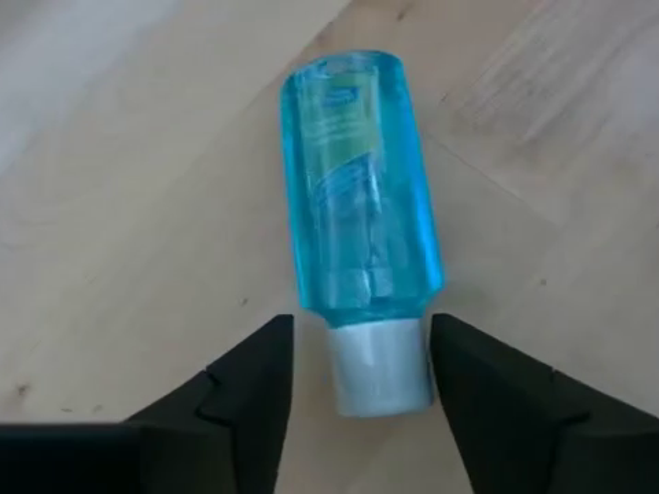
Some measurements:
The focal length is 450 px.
- Where the small blue tube at (x=357, y=180) currently is, that's where the white cap at (x=374, y=362) should go; what's the move in the camera's left/right, up/down and forward/back directions?
- Left: 0.3 centimetres, then up: 3.9 centimetres, then forward: 0.3 centimetres
- Estimate the width of the white cap at (x=374, y=362): is it below 1.1 centimetres?
- No
